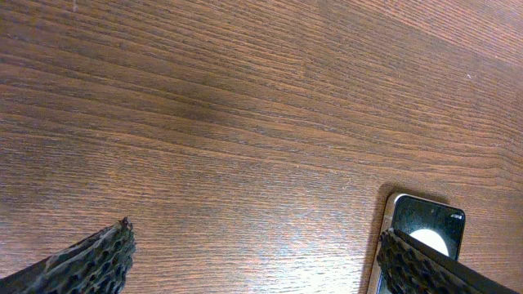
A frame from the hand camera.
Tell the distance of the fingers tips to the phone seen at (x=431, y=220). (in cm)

14.7 cm

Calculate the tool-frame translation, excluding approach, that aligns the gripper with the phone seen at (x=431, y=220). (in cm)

11.7 cm right, 5.3 cm down

